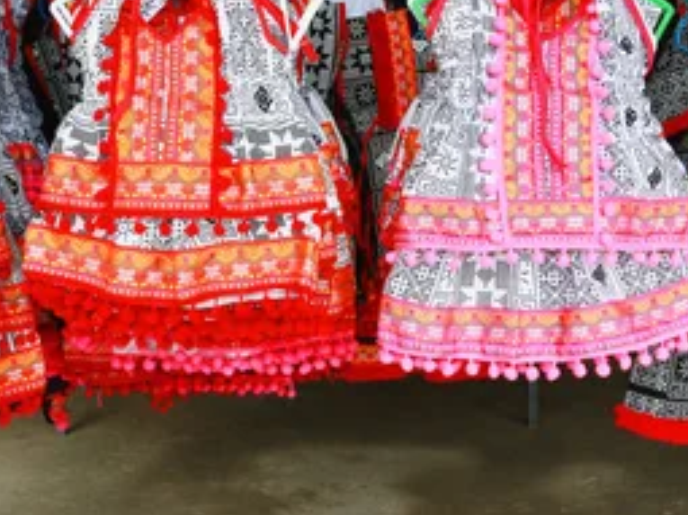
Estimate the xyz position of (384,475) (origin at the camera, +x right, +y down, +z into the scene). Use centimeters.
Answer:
(13, 72, 448)

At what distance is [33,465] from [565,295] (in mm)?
2811

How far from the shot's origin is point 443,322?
2199 mm

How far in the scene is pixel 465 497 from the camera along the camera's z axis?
4.29 metres

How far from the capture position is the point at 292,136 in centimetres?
215

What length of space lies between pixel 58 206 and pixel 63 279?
115 millimetres

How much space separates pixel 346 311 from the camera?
2.34 m

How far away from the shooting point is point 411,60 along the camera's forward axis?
8.67ft

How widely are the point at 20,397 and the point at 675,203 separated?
1134mm

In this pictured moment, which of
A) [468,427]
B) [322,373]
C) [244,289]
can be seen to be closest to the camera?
[244,289]

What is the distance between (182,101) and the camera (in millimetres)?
2148

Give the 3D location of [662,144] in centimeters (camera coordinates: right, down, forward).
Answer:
(56, -20, 234)

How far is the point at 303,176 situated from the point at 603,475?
2.67m

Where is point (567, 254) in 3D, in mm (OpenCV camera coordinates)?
(373, -5, 2241)

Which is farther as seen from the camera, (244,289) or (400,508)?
(400,508)

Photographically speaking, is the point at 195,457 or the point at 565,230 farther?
the point at 195,457

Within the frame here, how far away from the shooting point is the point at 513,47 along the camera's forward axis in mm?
2295

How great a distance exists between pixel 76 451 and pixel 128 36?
283 centimetres

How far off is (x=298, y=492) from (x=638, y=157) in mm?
2324

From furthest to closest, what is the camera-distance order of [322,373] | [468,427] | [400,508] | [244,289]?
1. [468,427]
2. [400,508]
3. [322,373]
4. [244,289]

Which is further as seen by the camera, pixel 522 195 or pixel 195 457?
pixel 195 457

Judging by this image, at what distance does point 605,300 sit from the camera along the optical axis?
224cm

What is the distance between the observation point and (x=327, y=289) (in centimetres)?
222
